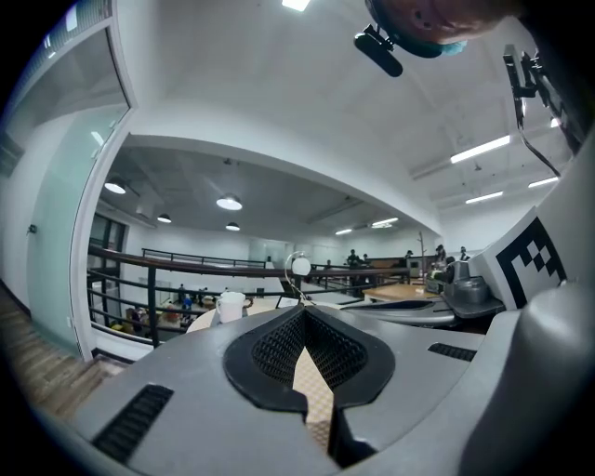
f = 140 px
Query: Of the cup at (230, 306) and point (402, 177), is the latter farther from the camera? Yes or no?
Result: yes
